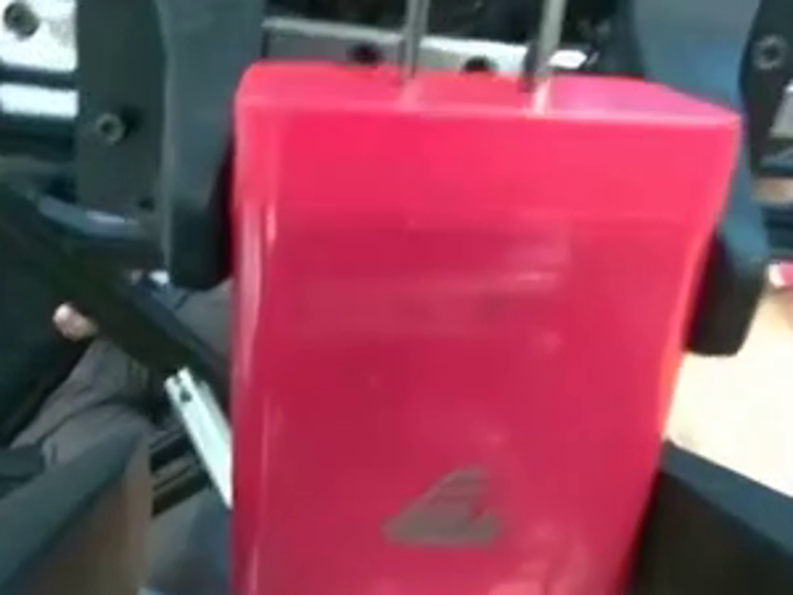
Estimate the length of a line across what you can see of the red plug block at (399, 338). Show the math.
Actual size ≈ 4.5 cm
Opposite edges: (237, 333), (683, 347)
Size in pixels = √((683 - 237)² + (347 - 333)²) = 446 px
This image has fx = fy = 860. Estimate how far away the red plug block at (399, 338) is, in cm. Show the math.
Depth = focal length × actual size / size in pixels = 860 × 4.5 / 446 = 8.7 cm
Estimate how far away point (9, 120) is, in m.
0.167
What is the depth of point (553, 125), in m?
0.076
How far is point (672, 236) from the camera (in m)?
0.080
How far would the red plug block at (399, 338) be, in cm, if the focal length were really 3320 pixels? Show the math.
Depth = focal length × actual size / size in pixels = 3320 × 4.5 / 446 = 33.5 cm
